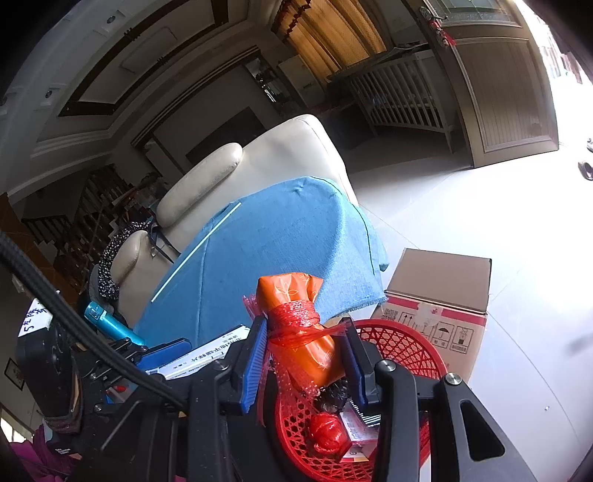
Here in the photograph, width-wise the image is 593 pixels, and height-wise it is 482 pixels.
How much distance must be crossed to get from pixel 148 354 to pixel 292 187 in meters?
0.653

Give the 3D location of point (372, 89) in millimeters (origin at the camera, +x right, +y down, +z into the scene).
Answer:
(709, -1682, 1685)

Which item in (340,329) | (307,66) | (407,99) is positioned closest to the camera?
(340,329)

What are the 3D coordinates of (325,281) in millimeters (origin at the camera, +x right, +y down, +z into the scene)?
(38, 32, 350)

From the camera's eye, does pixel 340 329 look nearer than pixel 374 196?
Yes

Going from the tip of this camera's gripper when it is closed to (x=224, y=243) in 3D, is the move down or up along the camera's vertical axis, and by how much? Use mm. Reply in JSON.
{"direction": "up", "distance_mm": 93}

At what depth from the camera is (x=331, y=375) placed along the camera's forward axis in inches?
3.83

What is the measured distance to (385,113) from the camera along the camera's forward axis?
1.819 metres

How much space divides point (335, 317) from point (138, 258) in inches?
44.67

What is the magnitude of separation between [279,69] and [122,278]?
455.1 centimetres

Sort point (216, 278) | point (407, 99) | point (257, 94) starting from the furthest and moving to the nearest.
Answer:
point (257, 94) → point (407, 99) → point (216, 278)

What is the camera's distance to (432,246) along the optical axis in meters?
0.992

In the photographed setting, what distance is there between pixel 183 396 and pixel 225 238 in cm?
72.1

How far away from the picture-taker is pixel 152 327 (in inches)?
24.20

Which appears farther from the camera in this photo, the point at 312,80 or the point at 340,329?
the point at 312,80

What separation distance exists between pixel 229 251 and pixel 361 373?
0.613 m

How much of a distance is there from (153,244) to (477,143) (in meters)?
2.004

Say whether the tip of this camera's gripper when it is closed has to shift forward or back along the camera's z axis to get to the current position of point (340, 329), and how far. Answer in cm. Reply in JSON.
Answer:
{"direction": "back", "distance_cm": 2.3}

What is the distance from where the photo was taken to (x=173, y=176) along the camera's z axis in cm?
406.7

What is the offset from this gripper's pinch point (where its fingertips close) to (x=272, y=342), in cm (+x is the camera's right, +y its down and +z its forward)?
(-1.5, 0.4, -2.0)

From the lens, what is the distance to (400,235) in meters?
1.163

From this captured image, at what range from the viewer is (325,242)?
41.4 cm

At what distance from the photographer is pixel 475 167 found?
111.4 centimetres

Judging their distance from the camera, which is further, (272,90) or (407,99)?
(272,90)

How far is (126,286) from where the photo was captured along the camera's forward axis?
105.2cm

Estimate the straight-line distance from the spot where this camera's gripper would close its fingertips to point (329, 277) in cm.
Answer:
22.9

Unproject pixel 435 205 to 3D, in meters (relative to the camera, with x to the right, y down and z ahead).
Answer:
(0.795, -0.328, 1.142)
